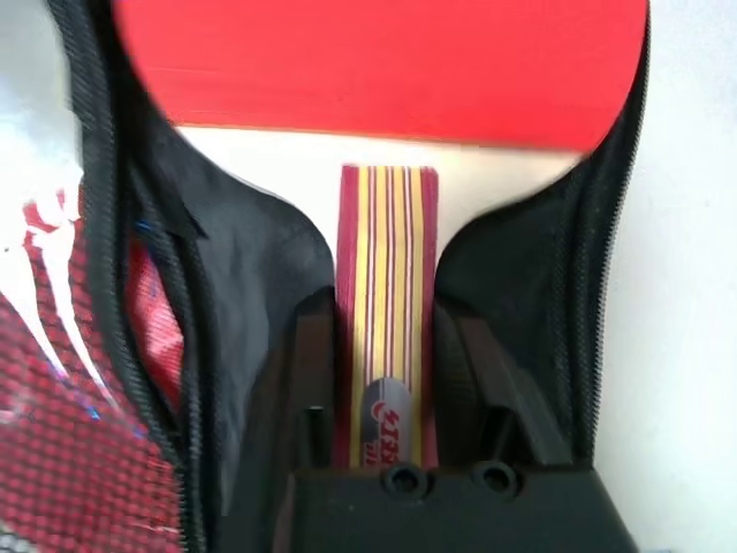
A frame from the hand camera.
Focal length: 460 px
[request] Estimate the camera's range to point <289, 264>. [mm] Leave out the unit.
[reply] 133
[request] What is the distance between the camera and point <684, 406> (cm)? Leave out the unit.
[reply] 15.1
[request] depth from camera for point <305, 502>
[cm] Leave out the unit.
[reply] 6.1
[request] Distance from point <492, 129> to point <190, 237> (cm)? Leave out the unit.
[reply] 9.4
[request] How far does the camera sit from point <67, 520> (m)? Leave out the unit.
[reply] 0.140
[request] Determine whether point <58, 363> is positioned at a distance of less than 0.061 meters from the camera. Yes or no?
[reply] No.
